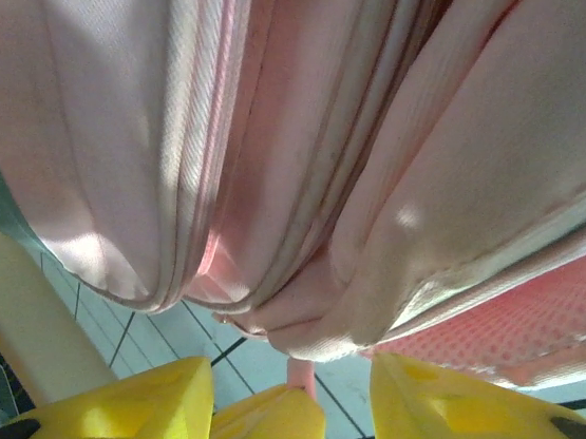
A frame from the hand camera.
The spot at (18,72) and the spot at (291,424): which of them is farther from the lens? The spot at (291,424)
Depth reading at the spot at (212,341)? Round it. About 36cm
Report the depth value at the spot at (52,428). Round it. About 6cm
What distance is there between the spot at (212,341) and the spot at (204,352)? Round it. About 3cm
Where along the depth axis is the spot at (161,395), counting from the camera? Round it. About 7cm
